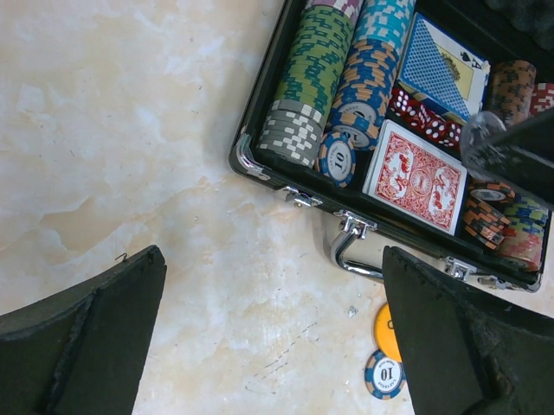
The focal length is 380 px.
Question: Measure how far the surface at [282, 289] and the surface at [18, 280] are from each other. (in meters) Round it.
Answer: 0.16 m

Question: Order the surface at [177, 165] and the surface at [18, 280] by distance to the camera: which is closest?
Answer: the surface at [18, 280]

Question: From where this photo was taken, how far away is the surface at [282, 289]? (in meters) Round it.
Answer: 0.27 m

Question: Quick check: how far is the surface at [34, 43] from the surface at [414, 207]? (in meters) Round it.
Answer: 0.28 m

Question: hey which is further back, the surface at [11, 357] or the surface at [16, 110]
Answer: the surface at [16, 110]

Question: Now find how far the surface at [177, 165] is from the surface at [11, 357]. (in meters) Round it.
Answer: 0.19 m

